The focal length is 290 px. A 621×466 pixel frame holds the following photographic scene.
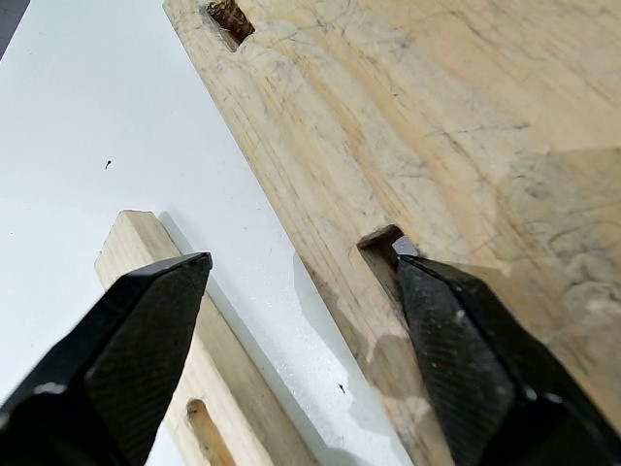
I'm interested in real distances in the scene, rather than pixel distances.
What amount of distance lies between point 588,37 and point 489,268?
0.232ft

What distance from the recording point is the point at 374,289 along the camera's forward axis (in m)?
0.092

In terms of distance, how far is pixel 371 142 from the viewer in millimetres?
99

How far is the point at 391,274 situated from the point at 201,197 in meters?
0.111

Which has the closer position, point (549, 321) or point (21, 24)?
point (549, 321)

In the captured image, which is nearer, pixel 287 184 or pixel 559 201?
pixel 559 201

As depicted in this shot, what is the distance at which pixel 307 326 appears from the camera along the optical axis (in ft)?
0.402

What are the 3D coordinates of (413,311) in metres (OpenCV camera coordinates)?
(0.030, 0.018, 0.085)

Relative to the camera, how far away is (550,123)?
0.264ft

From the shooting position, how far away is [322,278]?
99 millimetres

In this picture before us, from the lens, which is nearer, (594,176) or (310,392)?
(594,176)

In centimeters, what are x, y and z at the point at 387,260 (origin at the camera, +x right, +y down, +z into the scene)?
(2.6, 0.4, 10.0)

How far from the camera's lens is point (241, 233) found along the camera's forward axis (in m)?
0.144

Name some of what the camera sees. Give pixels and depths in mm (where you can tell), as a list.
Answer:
- board [418, 147]: 93 mm
- leg [184, 388]

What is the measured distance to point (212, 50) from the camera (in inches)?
5.20

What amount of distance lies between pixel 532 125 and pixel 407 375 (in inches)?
3.09

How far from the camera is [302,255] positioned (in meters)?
0.103
